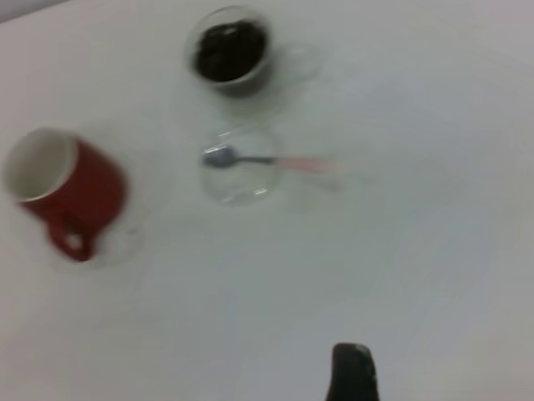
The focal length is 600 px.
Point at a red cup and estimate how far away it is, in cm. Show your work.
Location: (67, 191)
Opposite edges: (12, 149), (109, 224)
Span in the image = sqrt((109 - 12)^2 + (224 - 149)^2) = 123 px
Actual span: about 11.2 cm
Distance from the camera = focal length * actual span / span in the image = 600 * 11.2 / 123 = 54.6 cm
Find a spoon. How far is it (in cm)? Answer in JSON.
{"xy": [266, 161], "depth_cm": 57.5}
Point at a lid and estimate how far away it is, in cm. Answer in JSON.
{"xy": [242, 171], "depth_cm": 58.0}
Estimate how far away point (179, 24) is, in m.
0.669
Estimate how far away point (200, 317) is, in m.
0.541
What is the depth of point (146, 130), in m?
0.630
